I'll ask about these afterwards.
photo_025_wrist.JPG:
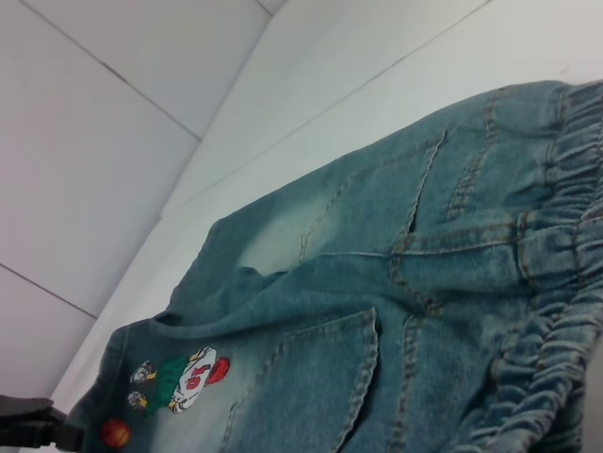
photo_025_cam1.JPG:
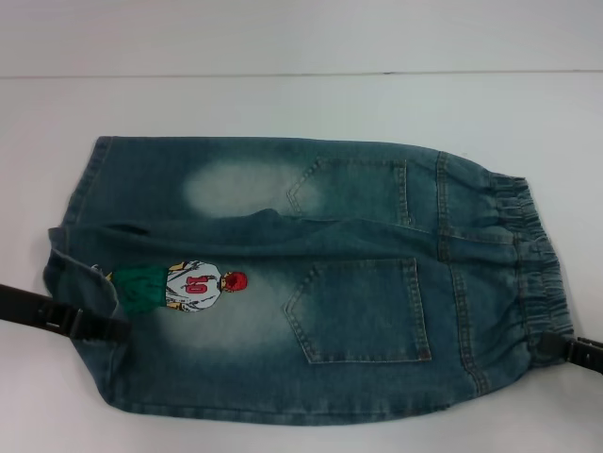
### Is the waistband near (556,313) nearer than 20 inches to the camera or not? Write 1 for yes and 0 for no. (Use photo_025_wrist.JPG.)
1

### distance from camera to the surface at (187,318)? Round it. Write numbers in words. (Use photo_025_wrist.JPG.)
Twenty-one inches.

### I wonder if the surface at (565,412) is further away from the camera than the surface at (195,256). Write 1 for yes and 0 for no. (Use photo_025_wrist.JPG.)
0

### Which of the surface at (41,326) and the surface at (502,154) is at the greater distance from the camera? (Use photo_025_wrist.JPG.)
The surface at (41,326).

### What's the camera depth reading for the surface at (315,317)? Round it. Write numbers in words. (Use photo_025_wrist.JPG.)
Fifteen inches.

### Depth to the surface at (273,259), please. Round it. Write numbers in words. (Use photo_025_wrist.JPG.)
Twenty inches.

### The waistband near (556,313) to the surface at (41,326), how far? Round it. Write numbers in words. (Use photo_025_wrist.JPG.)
Thirty-three inches.

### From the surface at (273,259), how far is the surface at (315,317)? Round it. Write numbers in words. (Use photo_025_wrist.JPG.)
Five inches.

